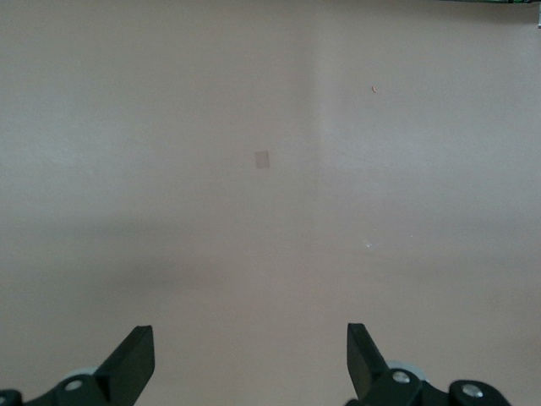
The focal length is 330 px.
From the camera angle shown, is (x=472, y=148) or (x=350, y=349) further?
(x=472, y=148)

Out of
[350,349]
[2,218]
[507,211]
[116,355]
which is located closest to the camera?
[116,355]

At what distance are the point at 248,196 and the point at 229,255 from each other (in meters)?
0.11

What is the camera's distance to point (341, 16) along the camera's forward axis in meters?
0.56

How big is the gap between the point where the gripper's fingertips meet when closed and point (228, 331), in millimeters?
470

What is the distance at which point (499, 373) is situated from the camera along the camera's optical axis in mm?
635

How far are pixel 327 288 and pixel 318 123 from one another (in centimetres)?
29.8

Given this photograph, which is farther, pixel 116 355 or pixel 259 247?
pixel 259 247

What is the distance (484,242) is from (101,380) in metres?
0.68

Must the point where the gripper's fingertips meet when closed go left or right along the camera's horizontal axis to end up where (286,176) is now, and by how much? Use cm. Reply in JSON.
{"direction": "right", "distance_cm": 3.5}

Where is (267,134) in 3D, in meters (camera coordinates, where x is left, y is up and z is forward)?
(0.010, 0.125, 0.572)

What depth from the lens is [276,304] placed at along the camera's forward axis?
1.964 ft

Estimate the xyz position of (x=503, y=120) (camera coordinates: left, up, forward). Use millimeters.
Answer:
(-420, 157, 592)

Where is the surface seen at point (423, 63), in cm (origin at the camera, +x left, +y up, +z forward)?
(-26.5, 25.3, 57.5)

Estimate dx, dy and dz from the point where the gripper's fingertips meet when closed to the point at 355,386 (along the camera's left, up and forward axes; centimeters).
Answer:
(-4.6, -1.5, -2.5)

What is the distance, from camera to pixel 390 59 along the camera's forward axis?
0.57 m

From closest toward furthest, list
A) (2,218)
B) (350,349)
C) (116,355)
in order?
(116,355), (350,349), (2,218)

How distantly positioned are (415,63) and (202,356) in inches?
25.71

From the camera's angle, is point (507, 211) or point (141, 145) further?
point (507, 211)

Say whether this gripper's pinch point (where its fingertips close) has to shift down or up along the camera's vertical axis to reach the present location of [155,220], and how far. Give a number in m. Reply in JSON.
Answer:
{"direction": "up", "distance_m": 0.038}

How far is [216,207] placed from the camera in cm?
57.8

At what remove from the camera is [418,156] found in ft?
1.93

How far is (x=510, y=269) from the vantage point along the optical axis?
0.62m

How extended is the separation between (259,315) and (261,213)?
7.35 inches

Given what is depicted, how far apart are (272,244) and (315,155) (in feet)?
0.58

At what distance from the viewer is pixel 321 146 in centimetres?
57.9

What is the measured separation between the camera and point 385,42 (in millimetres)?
569
